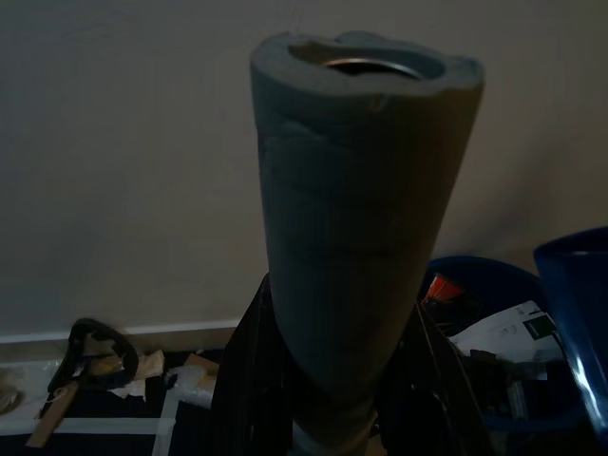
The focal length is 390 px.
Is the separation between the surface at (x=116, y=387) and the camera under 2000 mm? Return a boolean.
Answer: True
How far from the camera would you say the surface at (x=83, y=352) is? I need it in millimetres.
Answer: Roughly 791 mm.
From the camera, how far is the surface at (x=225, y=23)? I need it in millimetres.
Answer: It's roughly 392 mm from the lens.
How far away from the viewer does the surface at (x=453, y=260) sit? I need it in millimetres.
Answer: Close to 614 mm.
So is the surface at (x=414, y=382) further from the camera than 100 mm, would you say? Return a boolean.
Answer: False
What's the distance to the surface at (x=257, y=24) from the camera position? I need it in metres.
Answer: Roughly 0.393 m from the viewpoint.
